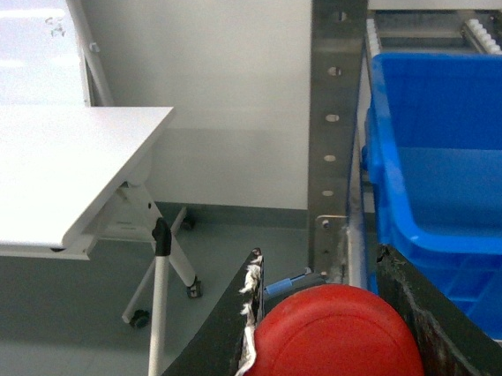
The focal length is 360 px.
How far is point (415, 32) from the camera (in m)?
1.06
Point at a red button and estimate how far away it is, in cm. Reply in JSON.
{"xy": [340, 334], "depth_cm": 7.0}
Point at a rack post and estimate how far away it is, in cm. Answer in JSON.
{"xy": [340, 91], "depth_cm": 36.1}
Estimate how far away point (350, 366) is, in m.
0.07
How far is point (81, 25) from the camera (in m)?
0.89
